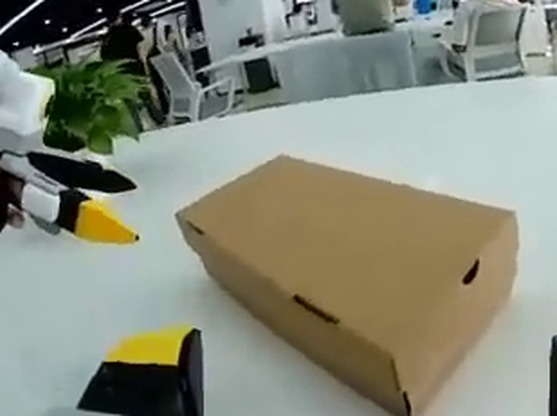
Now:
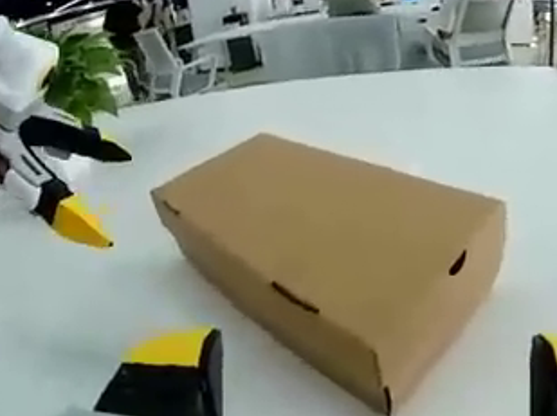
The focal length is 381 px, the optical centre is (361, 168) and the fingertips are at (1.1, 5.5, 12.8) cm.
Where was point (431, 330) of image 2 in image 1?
[449, 336]
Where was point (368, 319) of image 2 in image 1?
[385, 327]
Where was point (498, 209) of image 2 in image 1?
[509, 219]
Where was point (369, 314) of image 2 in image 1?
[386, 322]
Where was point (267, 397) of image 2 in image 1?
[289, 405]
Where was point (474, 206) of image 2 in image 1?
[486, 217]
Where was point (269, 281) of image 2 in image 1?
[291, 295]
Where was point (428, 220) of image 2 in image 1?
[441, 232]
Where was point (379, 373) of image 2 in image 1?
[397, 379]
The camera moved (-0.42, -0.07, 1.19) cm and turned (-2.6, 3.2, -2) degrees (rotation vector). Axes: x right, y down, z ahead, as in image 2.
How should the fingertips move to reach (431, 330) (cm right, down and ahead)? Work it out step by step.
In image 1: (449, 336)
Lens distortion: too large to triangulate
Depth by eye: about 21.9 cm
Right of the camera: about 4.3 cm
Down from the camera: about 10.1 cm
From the fingertips = (right, down, depth) - fingertips = (4.3, 10.1, 21.9) - (1.1, 5.5, 12.8) = (3.2, 4.6, 9.1) cm
Is that point where the fingertips would close? no
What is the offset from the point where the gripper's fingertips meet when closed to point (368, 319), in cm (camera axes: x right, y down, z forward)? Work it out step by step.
In image 1: (385, 327)
Lens distortion: too large to triangulate
Depth by eye: about 18.4 cm
Right of the camera: about 0.3 cm
Down from the camera: about 7.8 cm
From the fingertips = (right, down, depth) - fingertips = (0.3, 7.8, 18.4) - (1.1, 5.5, 12.8) = (-0.8, 2.3, 5.6) cm
Is that point where the fingertips would close? no
